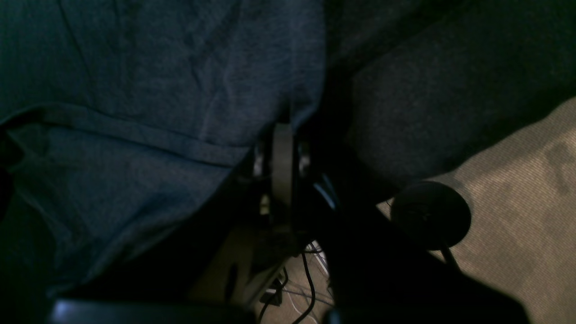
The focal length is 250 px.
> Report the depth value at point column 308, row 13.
Approximately 4.1 in
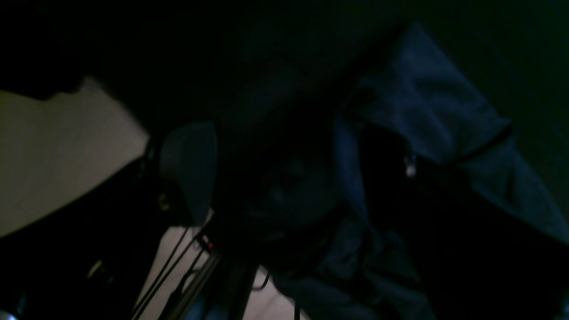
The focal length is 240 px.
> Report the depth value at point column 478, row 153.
Approximately 7.4 in
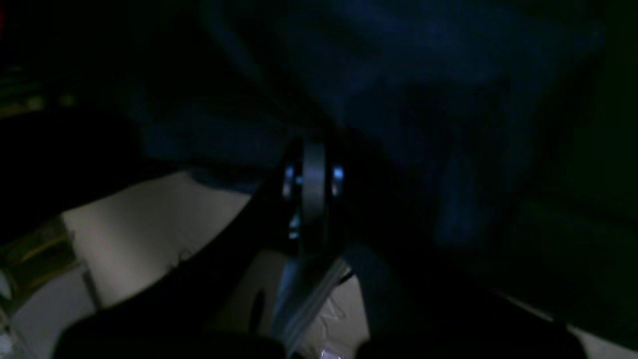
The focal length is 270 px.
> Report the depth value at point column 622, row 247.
Approximately 3.8 in
